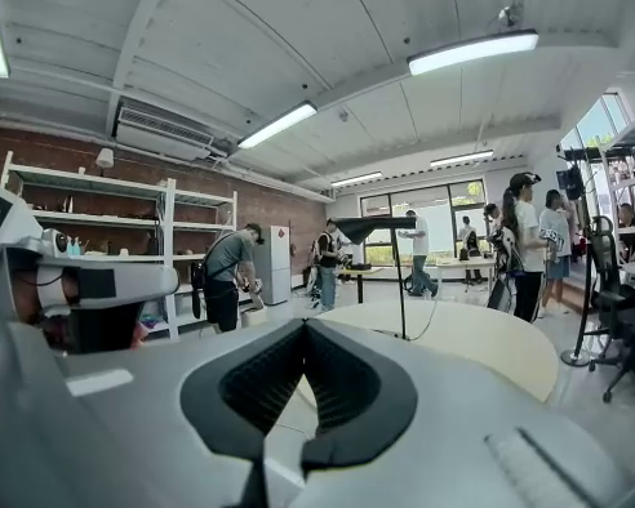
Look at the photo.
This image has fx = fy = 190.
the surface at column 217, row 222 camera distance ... 2.900 meters
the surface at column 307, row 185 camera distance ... 4.652 meters
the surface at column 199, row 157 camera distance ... 2.438 meters
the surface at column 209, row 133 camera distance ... 2.087 meters
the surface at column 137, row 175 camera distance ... 1.864 meters
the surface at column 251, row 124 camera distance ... 2.109 meters
